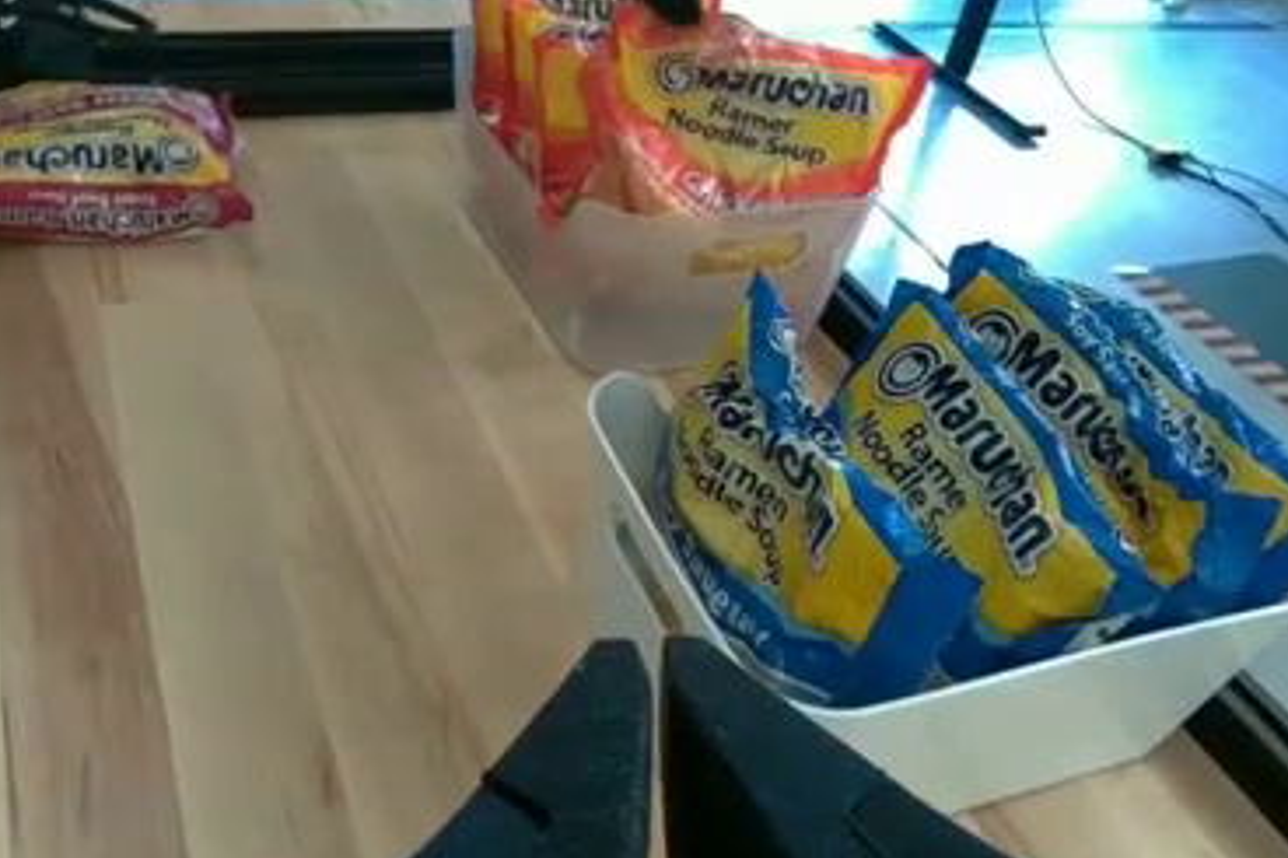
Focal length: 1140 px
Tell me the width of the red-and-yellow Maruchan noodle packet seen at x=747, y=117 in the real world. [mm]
66mm

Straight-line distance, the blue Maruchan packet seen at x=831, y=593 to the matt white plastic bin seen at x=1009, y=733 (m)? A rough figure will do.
0.08m

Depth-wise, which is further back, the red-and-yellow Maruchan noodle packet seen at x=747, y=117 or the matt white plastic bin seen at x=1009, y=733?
the red-and-yellow Maruchan noodle packet

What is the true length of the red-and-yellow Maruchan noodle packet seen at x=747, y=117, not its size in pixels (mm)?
124mm

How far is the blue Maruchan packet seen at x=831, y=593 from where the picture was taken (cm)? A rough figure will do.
27cm

